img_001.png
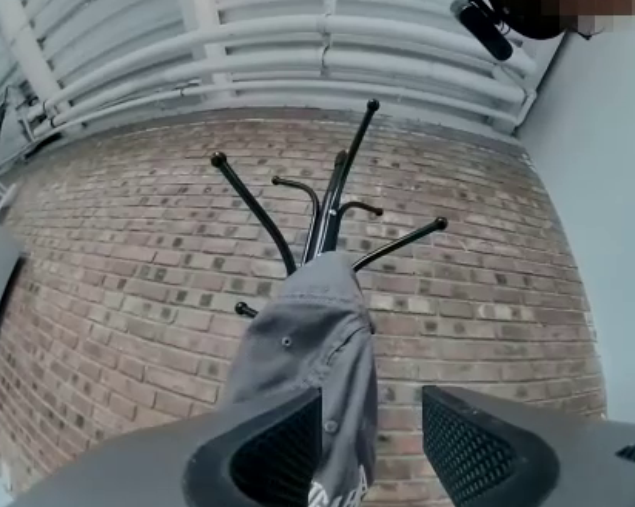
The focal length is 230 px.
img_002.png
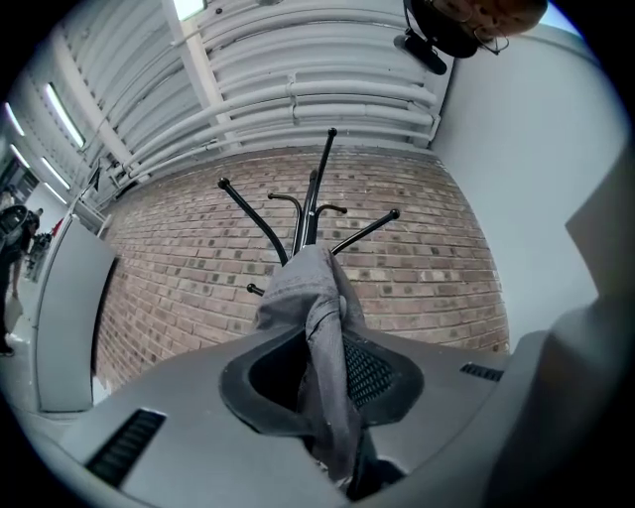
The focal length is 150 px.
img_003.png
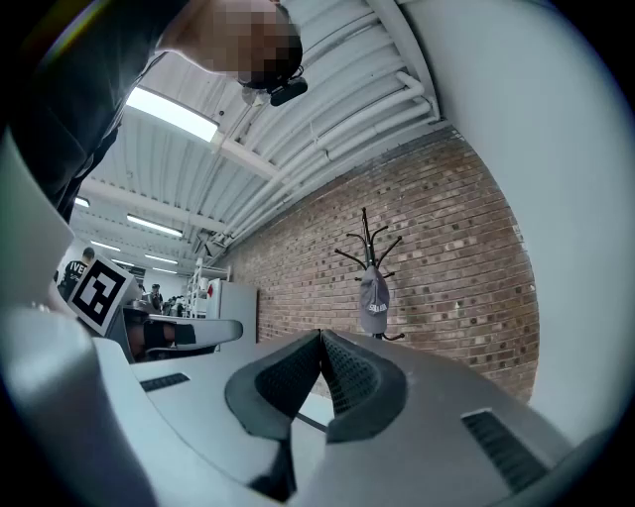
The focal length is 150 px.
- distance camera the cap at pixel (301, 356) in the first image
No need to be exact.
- Around 138 mm
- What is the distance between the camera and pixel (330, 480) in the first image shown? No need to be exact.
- Around 108 mm
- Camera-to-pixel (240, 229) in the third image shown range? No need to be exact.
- Around 2427 mm
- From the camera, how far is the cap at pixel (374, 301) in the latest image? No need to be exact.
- Around 587 mm
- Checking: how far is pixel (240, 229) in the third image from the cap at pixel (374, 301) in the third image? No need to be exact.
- Around 2527 mm
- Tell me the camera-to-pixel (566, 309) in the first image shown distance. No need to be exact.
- Around 492 mm
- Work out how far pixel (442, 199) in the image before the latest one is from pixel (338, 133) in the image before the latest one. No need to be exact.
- Around 900 mm
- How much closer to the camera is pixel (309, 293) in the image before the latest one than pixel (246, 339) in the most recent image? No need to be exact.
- 1529 mm
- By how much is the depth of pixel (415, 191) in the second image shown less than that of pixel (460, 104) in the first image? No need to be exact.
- 182 mm
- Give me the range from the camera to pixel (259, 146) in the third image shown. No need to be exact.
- Around 1483 mm
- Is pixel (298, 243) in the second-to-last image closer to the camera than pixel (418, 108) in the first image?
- Yes
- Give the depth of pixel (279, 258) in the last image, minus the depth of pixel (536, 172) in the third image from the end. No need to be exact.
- 975 mm
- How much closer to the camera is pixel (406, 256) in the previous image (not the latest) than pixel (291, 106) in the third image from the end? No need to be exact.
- 651 mm
